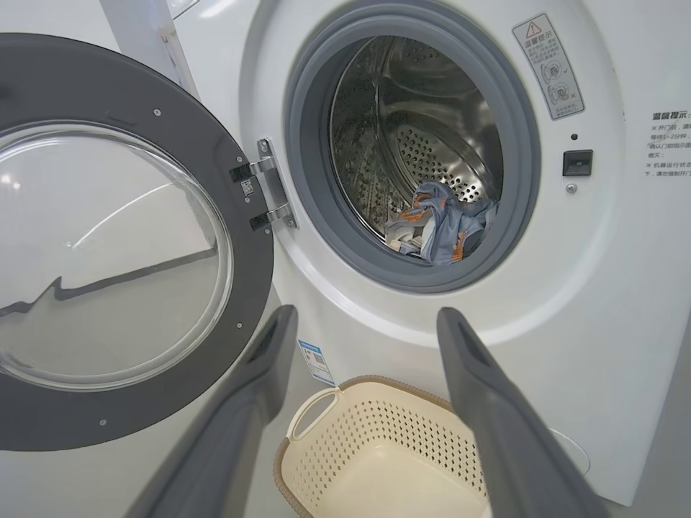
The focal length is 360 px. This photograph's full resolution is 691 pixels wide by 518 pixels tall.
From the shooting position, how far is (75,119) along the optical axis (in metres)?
0.377

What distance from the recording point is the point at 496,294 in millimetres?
394

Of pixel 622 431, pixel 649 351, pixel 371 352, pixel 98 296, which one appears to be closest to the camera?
pixel 649 351

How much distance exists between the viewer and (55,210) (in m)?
0.380

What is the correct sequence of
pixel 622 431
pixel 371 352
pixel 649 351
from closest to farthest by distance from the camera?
1. pixel 649 351
2. pixel 622 431
3. pixel 371 352

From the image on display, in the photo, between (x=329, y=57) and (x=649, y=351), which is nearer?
(x=649, y=351)

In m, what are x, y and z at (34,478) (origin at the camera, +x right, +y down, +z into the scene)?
(-0.631, 0.446, 0.701)

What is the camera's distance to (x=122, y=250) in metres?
0.422

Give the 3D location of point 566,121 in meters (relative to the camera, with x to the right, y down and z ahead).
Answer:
(0.179, -0.111, 0.276)

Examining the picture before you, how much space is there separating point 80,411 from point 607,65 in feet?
2.133

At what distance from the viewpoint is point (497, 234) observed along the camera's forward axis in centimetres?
35.8

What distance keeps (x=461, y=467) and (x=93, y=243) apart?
1.815ft

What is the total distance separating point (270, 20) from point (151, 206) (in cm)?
25.4

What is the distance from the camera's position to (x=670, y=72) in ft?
0.695

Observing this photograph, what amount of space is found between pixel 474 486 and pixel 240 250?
0.470 metres

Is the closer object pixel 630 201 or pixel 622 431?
pixel 630 201

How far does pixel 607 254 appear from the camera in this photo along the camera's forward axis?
28.6 cm

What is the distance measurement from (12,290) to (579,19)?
1.876 ft

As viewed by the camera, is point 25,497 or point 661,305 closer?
point 661,305

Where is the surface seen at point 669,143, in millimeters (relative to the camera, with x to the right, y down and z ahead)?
(224, -80, 229)

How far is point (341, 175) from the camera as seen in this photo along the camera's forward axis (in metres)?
0.544

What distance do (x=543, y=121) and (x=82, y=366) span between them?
56.4cm

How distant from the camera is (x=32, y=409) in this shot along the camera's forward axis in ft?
1.354
